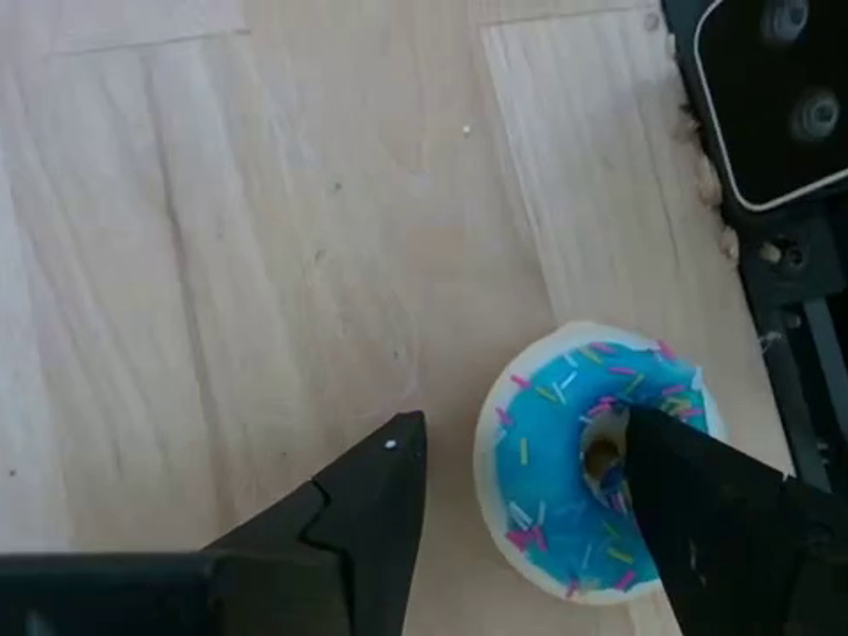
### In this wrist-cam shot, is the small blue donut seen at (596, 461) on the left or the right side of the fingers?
Right.

